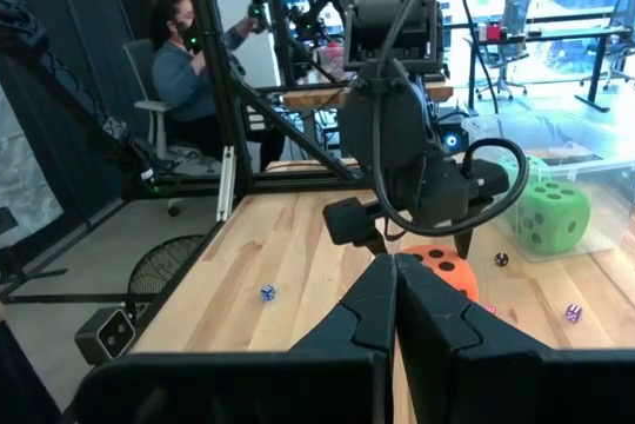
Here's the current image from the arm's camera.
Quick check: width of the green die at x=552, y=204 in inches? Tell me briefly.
The width of the green die at x=552, y=204 is 3.5 in.

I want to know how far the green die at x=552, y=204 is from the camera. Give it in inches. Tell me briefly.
Looking through the camera, the green die at x=552, y=204 is about 19.2 in away.

